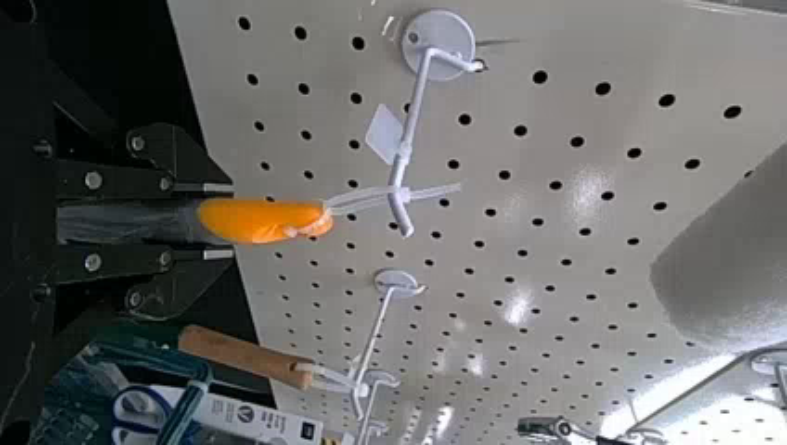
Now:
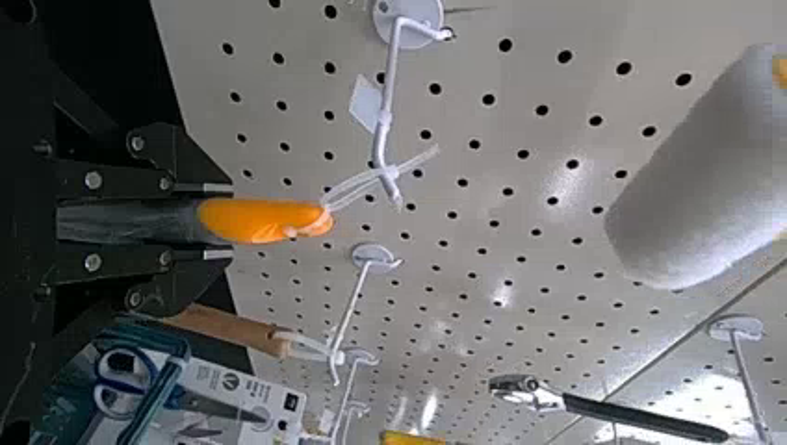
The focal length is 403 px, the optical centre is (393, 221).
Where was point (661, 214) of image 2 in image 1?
[721, 274]
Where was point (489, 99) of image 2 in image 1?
[520, 130]
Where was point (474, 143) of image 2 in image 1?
[504, 174]
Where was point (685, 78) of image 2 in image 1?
[734, 111]
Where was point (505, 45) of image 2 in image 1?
[540, 77]
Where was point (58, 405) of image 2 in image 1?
[81, 421]
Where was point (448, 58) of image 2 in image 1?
[479, 89]
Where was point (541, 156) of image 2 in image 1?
[574, 188]
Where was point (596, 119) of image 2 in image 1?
[635, 151]
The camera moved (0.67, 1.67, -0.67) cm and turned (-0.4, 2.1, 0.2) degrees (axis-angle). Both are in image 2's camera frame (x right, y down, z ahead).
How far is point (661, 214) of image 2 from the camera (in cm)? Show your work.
Match in image 1: (721, 274)
Lens distortion: small
Corrected for the turn = (721, 274) rotated by (0.4, -2.1, -0.2) degrees = (697, 269)
Shift in y = 269 - 214 = 55 px
Pixels from centre = 269 - 221 = 48 px
Depth = (focal length * move down - pixels from centre * move ahead) / shift = (403 * 1.67 - 48 * (-0.67)) / 55 = (673.01 - (-32.16)) / 55 = 705.17 / 55 = 12.8 cm
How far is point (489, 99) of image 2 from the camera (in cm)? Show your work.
Match in image 1: (520, 130)
Lens distortion: small
Corrected for the turn = (520, 130) rotated by (0.4, -2.1, -0.2) degrees = (504, 128)
Shift in y = 128 - 99 = 29 px
Pixels from centre = 128 - 221 = -93 px
Depth = (focal length * move down - pixels from centre * move ahead) / shift = (403 * 1.67 - (-93) * (-0.67)) / 29 = (673.01 - 62.31) / 29 = 610.7 / 29 = 21.1 cm
